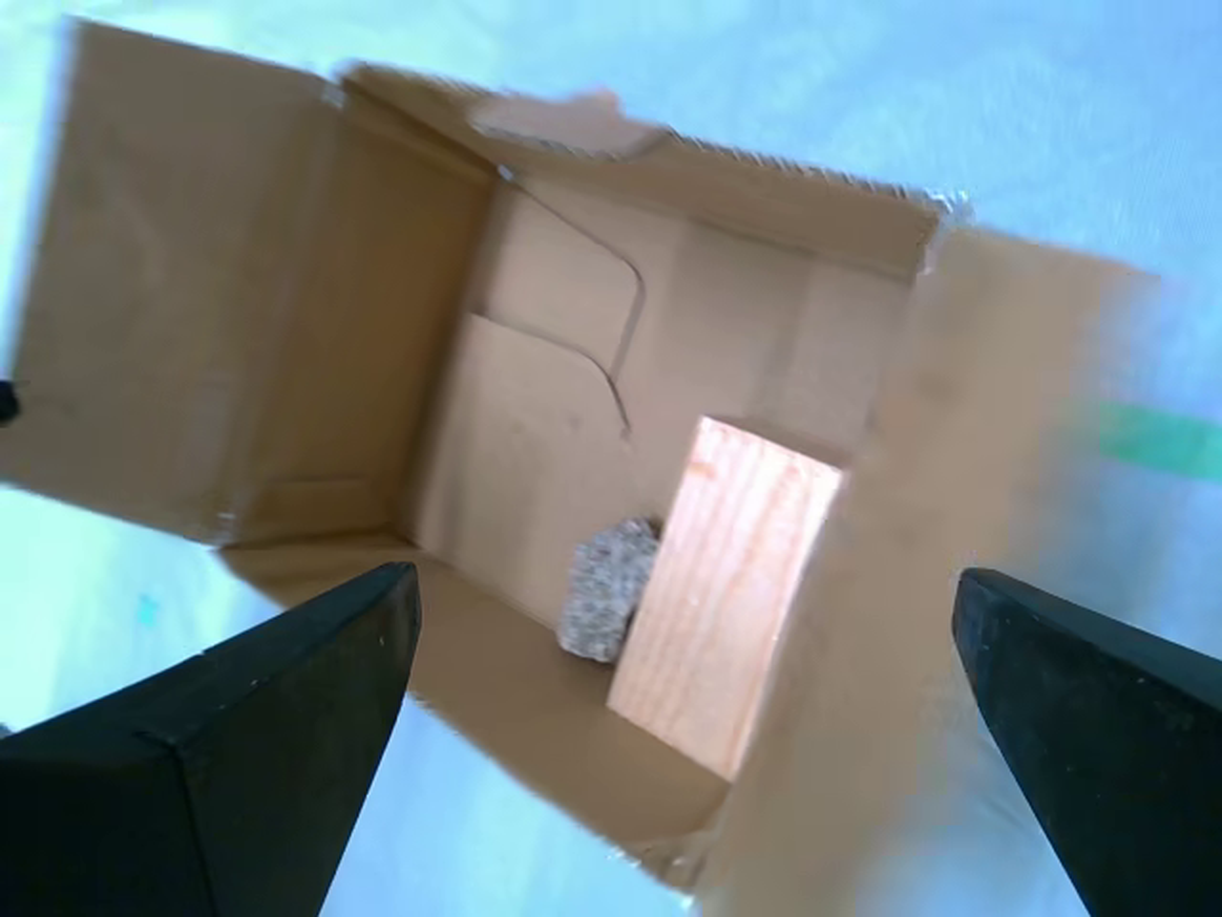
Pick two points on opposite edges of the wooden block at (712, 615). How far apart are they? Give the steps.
Physical span ≈ 12.2 cm
Edges: (668, 743), (773, 442)
Span in pixels = √((773 − 668)² + (743 − 442)²) = 319 px
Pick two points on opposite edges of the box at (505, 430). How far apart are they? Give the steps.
Physical span ≈ 20.5 cm
Edges: (412, 687), (621, 116)
Span in pixels = √((621 − 412)² + (687 − 116)²) = 608 px
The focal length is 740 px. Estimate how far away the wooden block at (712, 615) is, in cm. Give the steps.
Depth = focal length × physical span ÷ span in pixels = 740 × 12.2 ÷ 319 = 28.3 cm
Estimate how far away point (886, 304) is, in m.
0.281
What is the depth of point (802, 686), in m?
0.176
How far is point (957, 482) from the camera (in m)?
0.141
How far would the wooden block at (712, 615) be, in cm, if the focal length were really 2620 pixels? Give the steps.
Depth = focal length × physical span ÷ span in pixels = 2620 × 12.2 ÷ 319 = 100.2 cm
